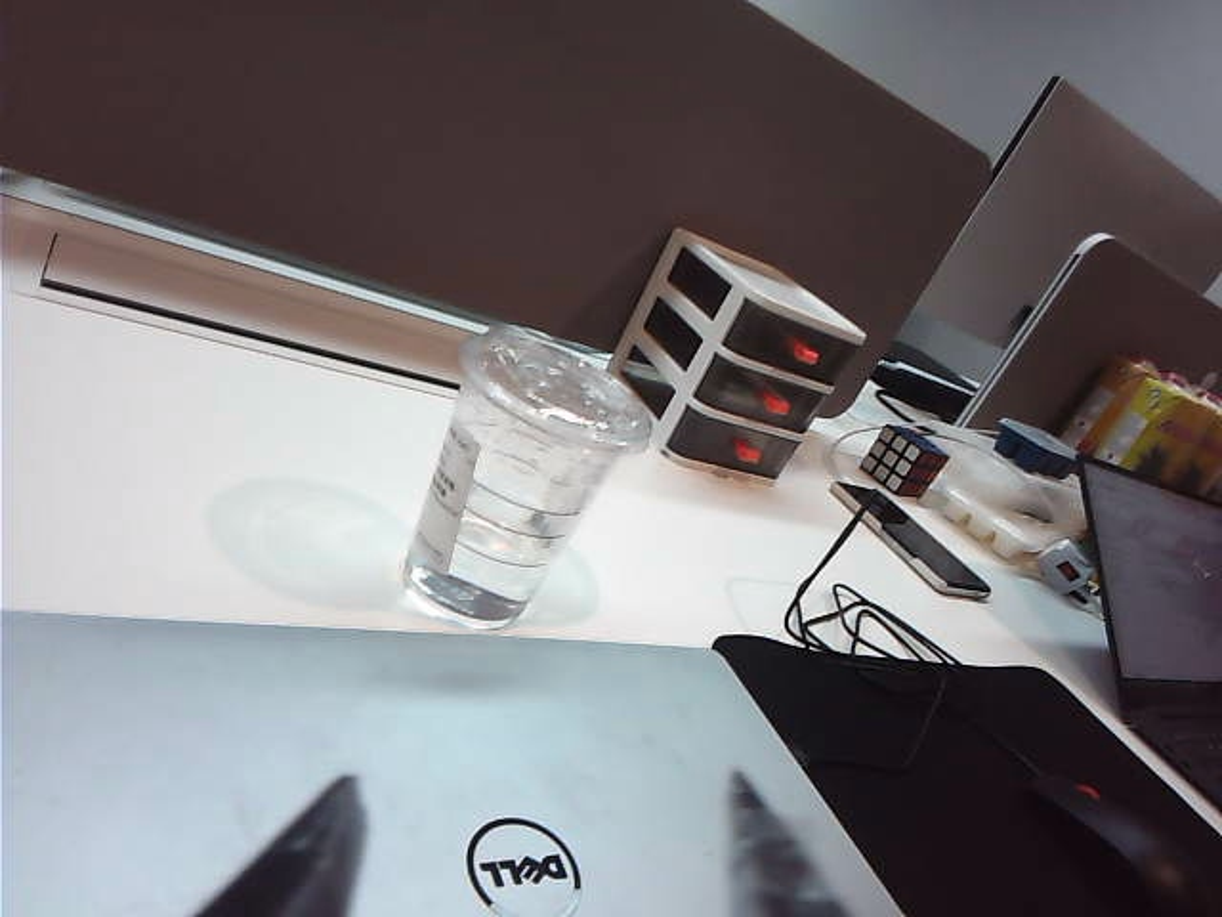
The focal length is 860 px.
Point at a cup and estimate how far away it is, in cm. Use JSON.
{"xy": [541, 425], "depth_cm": 35.9}
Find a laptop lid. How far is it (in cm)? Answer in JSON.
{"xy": [1156, 533], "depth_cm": 78.9}
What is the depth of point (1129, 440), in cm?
107.2
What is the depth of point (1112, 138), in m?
1.334
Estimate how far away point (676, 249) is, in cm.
79.0
